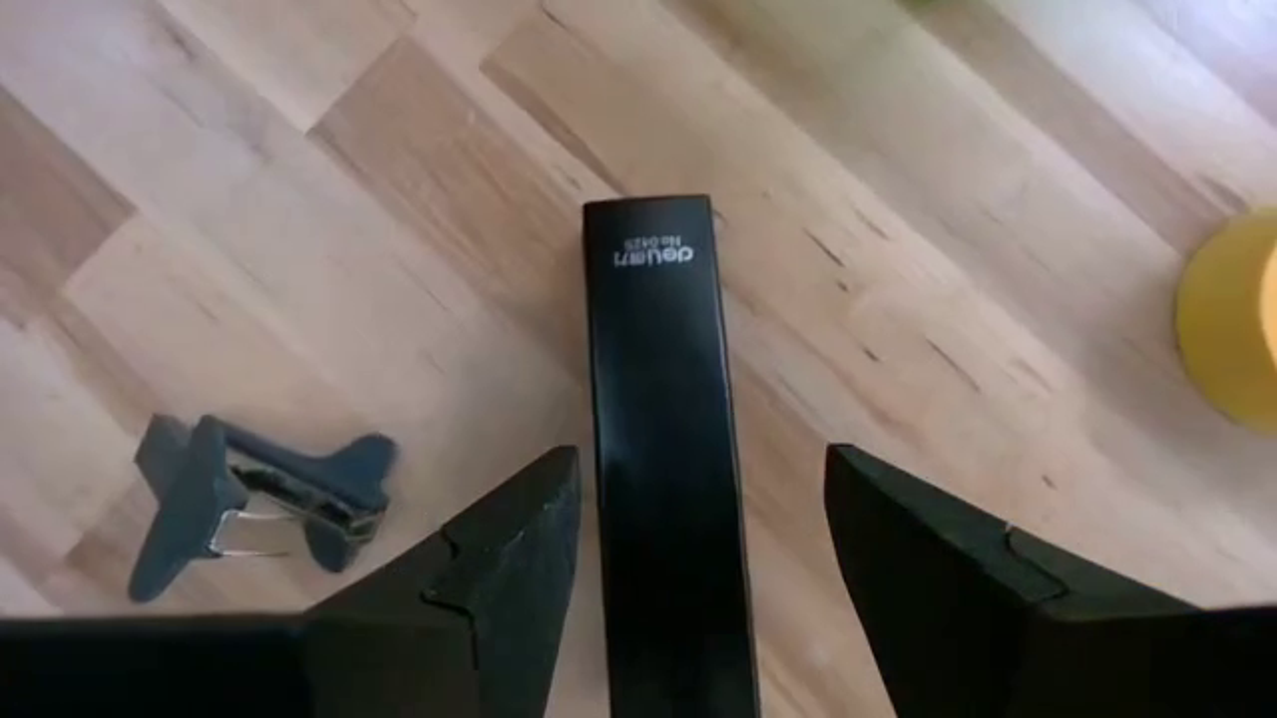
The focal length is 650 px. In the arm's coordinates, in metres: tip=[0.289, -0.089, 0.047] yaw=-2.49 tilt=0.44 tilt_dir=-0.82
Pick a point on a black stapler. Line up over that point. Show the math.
Black stapler: at (659, 399)
Where the gripper would land: (708, 461)
Gap right in the image ~ -0.010 m
Gap up in the image ~ 0.012 m
Image right, in the arm's axes = (cos(yaw), sin(yaw)) = (cos(-2.49), sin(-2.49)) = (-0.795, -0.606)
Image up, in the arm's axes = (-sin(yaw), cos(yaw)) = (0.606, -0.795)
Move = gap right * image right + gap up * image up = -0.010 * (-0.795, -0.606) + 0.012 * (0.606, -0.795) = (0.015, -0.003) m
Target = tip + move = (0.289, -0.089) + (0.015, -0.003) = (0.304, -0.092) m
Distance to move = sqrt(0.015**2 + (-0.003)**2) = 0.015 m
Already lined up (within 0.02 m)? 0.015 < 0.02, so yes
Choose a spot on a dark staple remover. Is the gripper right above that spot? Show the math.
Dark staple remover: at (196, 495)
Where the gripper would land: (708, 461)
Gap right in the image ~ -0.100 m
Gap up in the image ~ -0.007 m
Image right, in the arm's axes = (cos(yaw), sin(yaw)) = (cos(-2.49), sin(-2.49)) = (-0.795, -0.606)
Image up, in the arm's axes = (-sin(yaw), cos(yaw)) = (0.606, -0.795)
Move = gap right * image right + gap up * image up = -0.100 * (-0.795, -0.606) + (-0.007) * (0.606, -0.795) = (0.075, 0.066) m
Target = tip + move = (0.289, -0.089) + (0.075, 0.066) = (0.364, -0.023) m
Distance to move = sqrt(0.075**2 + 0.066**2) = 0.100 m
Lined up (within 0.02 m)? 0.100 >= 0.02, so no
